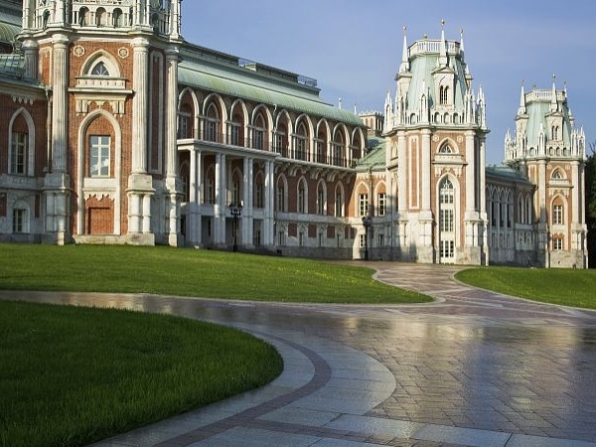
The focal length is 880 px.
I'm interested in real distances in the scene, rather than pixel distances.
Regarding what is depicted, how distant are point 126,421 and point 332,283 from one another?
2975 cm

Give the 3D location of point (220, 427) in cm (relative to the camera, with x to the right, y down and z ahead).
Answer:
(-80, 210, 900)

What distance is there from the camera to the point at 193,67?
78386 millimetres

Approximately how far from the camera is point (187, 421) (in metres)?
9.17

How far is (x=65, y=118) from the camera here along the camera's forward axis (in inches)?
2124

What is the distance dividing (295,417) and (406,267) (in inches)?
2051

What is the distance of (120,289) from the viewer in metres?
28.9

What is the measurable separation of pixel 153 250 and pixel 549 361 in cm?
3557

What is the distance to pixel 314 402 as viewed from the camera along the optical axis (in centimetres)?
1037

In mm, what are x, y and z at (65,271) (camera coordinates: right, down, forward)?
(-8948, 1851, 33635)

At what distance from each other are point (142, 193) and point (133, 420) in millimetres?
46033

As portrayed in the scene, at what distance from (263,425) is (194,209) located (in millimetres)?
59969

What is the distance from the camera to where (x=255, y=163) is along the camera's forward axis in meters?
76.3

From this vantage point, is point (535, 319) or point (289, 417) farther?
point (535, 319)

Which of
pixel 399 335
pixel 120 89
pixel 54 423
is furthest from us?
pixel 120 89

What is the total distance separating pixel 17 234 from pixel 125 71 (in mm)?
12161

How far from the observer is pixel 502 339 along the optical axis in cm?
1801

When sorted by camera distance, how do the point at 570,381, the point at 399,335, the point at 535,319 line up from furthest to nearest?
the point at 535,319 > the point at 399,335 > the point at 570,381

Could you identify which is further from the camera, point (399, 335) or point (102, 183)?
point (102, 183)

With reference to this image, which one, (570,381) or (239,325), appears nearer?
(570,381)

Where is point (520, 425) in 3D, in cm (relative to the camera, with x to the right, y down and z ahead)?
(241, 219, 948)

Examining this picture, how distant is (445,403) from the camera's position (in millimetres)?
10600

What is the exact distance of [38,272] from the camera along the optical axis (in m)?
32.8
